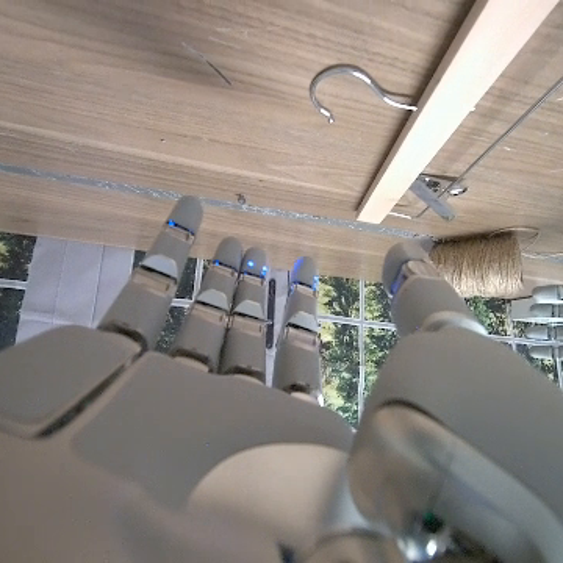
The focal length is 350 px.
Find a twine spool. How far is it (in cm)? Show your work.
Position in the image: (477, 260)
Edges: (473, 236), (481, 296)
Size in pixels = √((481 - 473)² + (296 - 236)²) = 61 px
Actual size ≈ 7.3 cm
Depth = focal length × actual size / size in pixels = 350 × 7.3 / 61 = 41.9 cm
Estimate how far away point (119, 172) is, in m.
0.354
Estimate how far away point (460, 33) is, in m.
0.172
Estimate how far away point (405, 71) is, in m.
0.209
